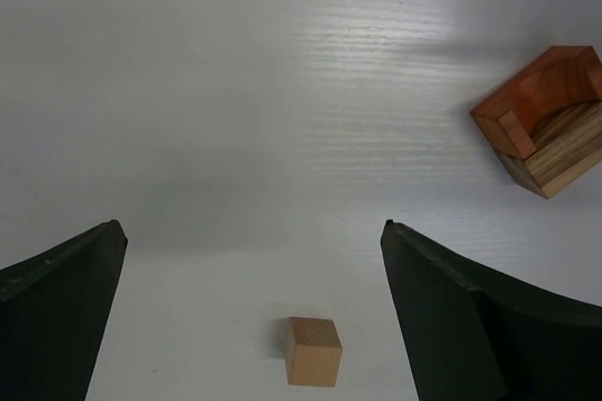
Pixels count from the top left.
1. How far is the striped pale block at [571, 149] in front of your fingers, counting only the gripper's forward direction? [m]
about 0.080 m
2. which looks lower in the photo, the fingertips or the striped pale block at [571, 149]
the fingertips
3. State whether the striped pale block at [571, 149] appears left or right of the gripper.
right
